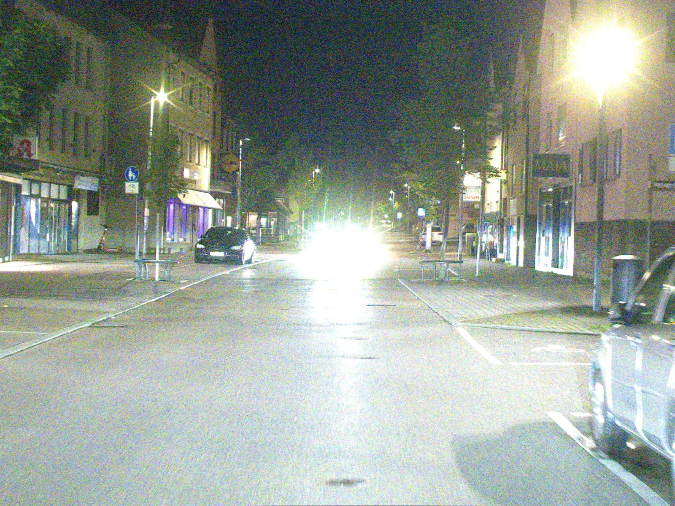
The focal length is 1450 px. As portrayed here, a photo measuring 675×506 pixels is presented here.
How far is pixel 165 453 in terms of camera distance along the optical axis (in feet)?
32.4

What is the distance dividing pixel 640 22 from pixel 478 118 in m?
6.07

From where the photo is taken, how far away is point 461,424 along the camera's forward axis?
38.8 feet

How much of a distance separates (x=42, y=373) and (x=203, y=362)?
2.30 metres

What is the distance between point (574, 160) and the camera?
146 feet

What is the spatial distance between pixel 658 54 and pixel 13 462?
29360 mm

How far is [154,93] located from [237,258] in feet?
49.4

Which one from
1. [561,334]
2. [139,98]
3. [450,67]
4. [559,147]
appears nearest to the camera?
[561,334]

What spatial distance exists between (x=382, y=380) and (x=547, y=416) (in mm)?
3021

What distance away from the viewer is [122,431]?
11.1 m

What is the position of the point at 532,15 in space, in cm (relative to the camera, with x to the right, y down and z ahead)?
(791, -956, 5852)

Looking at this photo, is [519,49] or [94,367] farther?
[519,49]

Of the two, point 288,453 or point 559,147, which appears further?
point 559,147

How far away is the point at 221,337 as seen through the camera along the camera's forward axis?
20.6m

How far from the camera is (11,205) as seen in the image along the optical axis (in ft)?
156

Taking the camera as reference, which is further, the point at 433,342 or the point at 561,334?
the point at 561,334

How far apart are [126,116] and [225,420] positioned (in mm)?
56799

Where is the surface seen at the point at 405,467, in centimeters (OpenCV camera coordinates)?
(44, 139, 945)

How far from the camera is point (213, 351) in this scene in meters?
18.3

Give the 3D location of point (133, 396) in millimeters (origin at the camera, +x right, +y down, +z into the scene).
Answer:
(-1869, 1302, 13262)

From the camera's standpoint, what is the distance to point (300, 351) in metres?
18.5

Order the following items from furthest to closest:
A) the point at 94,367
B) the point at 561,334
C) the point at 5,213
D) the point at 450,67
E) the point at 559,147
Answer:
1. the point at 559,147
2. the point at 5,213
3. the point at 450,67
4. the point at 561,334
5. the point at 94,367

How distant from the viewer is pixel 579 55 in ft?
159
